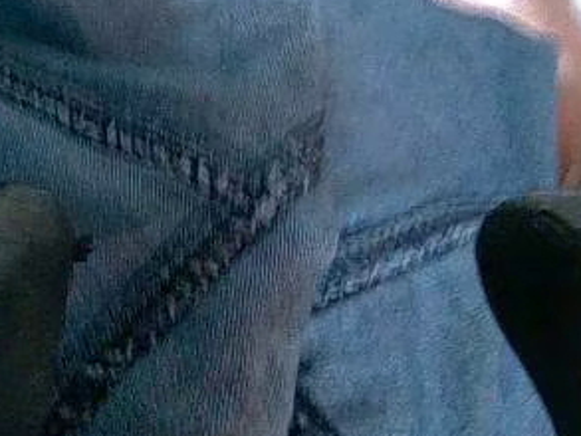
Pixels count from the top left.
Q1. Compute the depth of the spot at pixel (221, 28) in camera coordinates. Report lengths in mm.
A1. 149

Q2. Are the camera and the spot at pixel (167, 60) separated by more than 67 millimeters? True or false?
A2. True.

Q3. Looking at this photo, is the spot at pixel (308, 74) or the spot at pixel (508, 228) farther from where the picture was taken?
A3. spot at pixel (308, 74)

